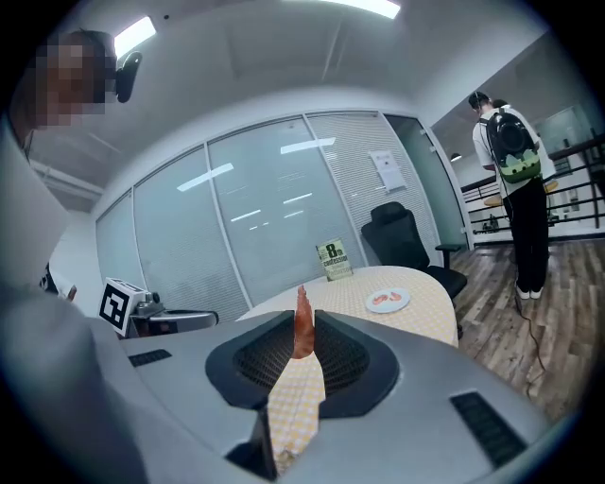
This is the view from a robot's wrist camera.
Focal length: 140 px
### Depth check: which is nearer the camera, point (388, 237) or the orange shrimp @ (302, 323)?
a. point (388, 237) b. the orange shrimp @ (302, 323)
b

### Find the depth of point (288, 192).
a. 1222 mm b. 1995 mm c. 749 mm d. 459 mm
a

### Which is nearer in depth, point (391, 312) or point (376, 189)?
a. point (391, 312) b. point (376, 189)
a

